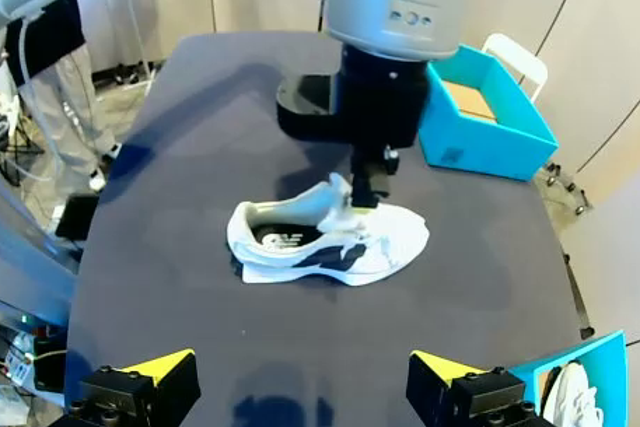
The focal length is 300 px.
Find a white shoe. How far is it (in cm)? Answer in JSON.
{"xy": [314, 248], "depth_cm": 35.3}
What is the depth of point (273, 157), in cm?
52.0
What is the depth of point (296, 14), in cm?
145.5
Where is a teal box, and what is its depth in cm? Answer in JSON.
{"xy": [513, 146], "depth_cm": 45.9}
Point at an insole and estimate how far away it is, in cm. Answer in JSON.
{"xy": [276, 237], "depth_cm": 40.8}
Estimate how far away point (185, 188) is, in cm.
48.2
